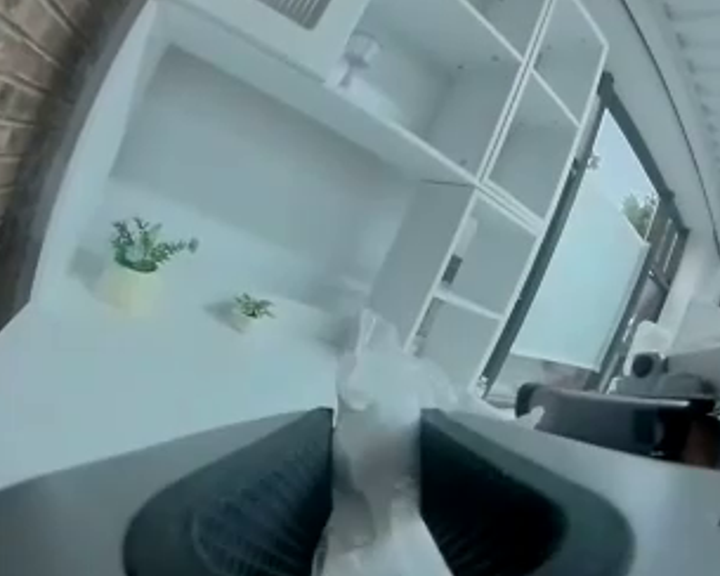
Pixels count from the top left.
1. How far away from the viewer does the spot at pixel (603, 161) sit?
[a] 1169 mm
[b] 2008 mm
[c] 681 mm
[b]
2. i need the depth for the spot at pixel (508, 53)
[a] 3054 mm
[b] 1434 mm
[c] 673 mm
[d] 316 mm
[c]
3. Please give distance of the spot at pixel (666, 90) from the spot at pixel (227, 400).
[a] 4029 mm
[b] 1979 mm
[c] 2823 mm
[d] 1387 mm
[c]
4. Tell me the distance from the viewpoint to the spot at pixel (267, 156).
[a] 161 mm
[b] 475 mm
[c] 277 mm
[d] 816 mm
[d]
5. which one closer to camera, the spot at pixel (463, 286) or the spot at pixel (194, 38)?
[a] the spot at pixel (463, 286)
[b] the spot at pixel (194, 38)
[b]
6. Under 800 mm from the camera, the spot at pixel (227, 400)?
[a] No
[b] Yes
[b]
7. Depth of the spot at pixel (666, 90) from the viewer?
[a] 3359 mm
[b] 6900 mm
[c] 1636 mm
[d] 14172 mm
[c]
